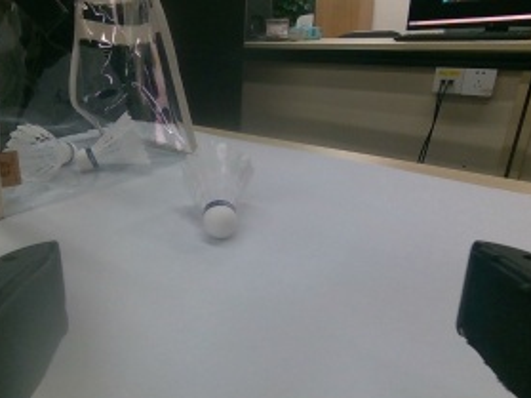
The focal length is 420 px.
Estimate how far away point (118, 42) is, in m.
0.419
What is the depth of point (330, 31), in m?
1.841
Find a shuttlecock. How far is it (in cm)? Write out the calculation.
Pixel: (217, 168)
Edge pixels: (185, 180), (240, 196)
Apparent size = √((240 - 185)² + (196 - 180)²) = 57 px
True size ≈ 4.9 cm
Distance = focal length · true size / apparent size = 420 · 4.9 / 57 = 36.1 cm
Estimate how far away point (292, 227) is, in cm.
33.1
